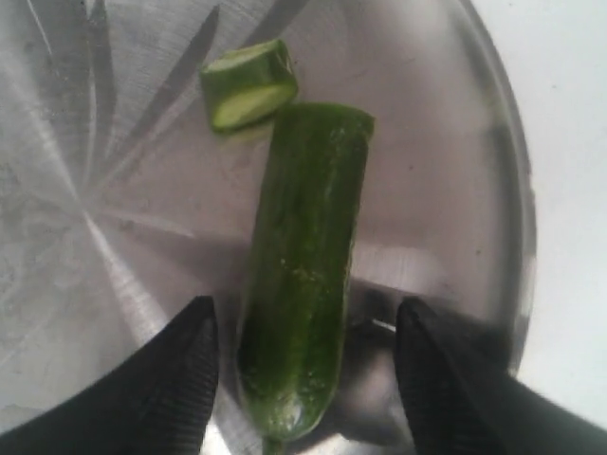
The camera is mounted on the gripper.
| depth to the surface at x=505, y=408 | 7.1cm |
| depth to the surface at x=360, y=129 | 11.7cm |
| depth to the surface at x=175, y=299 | 13.2cm |
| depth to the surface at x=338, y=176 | 11.4cm |
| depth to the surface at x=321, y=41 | 14.1cm |
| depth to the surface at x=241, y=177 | 13.5cm |
